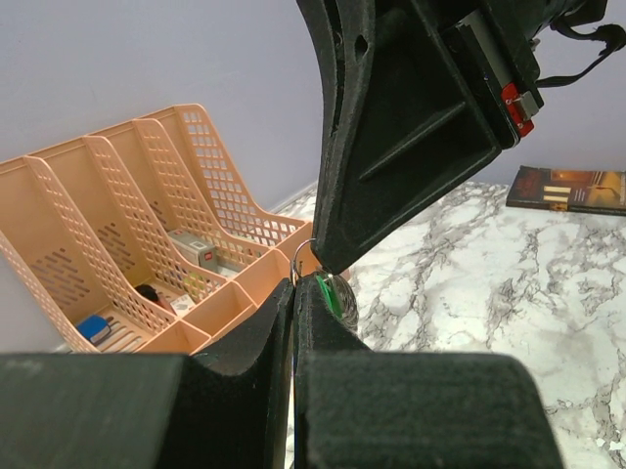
Which one is farther, camera-wise: the spot at pixel x=278, y=303 or the spot at pixel x=302, y=164?

the spot at pixel x=302, y=164

Tell me how far into the scene the spot at pixel x=168, y=314 sits, measured from the camera. I need it in centimeters.

about 45.2 cm

How far does the camera sit from the spot at pixel x=361, y=26 in centimeters?

about 13.1 cm

